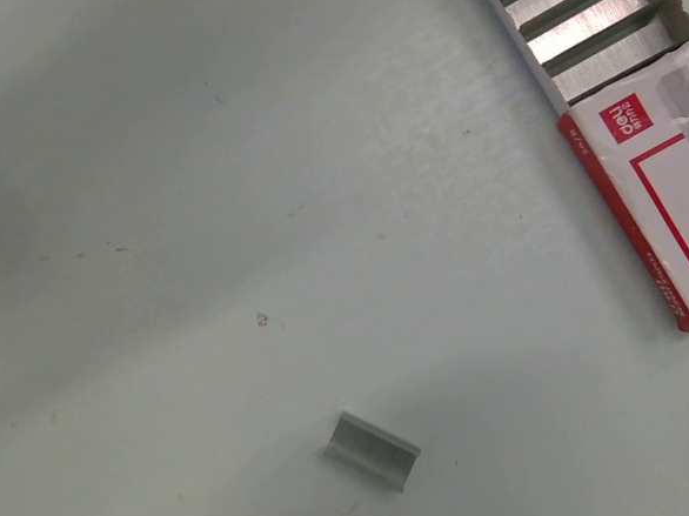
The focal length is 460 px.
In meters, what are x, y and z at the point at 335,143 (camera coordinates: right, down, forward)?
(-0.003, -0.035, 0.142)

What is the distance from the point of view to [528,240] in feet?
0.464

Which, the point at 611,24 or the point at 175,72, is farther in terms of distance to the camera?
the point at 175,72

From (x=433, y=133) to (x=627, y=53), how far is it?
53mm

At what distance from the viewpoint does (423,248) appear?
0.490 feet

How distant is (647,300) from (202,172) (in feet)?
0.485

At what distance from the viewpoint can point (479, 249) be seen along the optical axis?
0.146m

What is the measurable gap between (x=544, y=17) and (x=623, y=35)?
0.067 feet

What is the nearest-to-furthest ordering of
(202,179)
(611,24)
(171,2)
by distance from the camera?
(611,24) < (171,2) < (202,179)

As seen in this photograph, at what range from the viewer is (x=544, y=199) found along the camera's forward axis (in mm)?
135

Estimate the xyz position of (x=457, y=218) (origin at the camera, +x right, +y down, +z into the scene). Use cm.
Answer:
(3.6, -1.3, 14.3)

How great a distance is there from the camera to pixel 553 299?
0.476ft

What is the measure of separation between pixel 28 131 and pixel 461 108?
0.487ft

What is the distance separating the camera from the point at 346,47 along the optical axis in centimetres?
12.9

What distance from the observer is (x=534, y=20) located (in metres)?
0.115

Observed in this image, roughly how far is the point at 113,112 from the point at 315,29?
0.244 feet

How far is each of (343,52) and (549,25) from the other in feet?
0.179

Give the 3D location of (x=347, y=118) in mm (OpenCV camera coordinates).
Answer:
(1, -42, 138)

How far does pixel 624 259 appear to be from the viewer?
0.448 feet

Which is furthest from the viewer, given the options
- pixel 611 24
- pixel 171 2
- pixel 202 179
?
pixel 202 179

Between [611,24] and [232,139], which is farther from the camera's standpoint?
[232,139]

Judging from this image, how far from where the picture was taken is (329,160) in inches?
5.69
